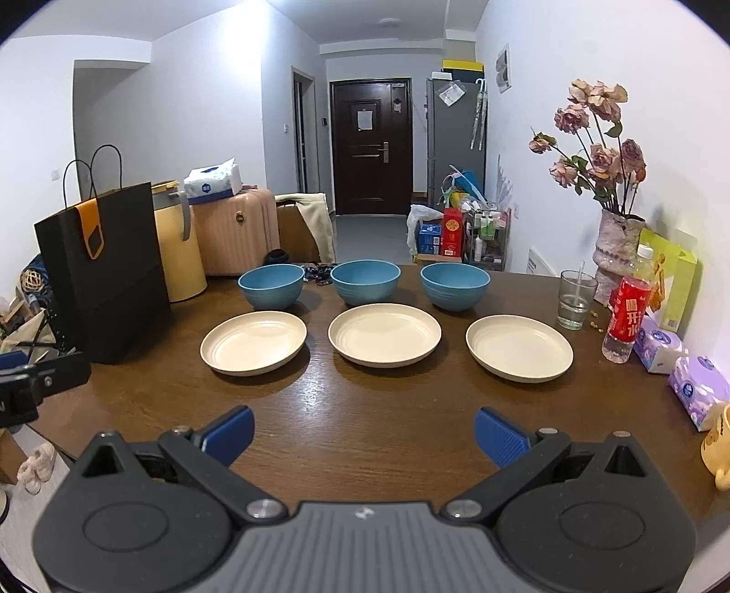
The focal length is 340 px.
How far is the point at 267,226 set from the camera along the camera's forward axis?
2.902 ft

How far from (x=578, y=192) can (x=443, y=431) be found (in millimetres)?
706

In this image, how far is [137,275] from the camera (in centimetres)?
62.5

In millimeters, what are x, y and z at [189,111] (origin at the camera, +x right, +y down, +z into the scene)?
(-1739, -2110, 2463)

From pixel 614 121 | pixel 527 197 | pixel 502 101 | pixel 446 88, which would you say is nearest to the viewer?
pixel 614 121

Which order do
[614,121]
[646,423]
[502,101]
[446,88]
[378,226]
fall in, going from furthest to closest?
[378,226], [446,88], [502,101], [614,121], [646,423]

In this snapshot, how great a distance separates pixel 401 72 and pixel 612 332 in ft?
16.500

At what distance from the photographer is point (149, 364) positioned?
567 millimetres

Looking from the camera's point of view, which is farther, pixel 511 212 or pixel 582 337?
pixel 511 212

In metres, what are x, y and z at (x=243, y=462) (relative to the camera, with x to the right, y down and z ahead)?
(-0.157, 0.169, 0.385)

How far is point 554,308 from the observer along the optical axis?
0.720 metres

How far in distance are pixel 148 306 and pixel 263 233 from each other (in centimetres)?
36.9

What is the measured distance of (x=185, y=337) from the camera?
649mm

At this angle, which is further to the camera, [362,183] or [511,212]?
[362,183]

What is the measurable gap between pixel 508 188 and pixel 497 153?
20.31 inches

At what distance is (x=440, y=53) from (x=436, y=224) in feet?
11.157

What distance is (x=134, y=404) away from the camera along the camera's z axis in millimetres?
466

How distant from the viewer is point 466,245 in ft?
7.344

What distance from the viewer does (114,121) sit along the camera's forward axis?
2.498 m

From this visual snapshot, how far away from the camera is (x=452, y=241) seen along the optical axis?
2137mm

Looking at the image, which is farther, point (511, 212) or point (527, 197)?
point (511, 212)

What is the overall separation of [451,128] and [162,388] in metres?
3.243

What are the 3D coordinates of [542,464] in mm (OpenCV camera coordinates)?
(42, 33, 69)
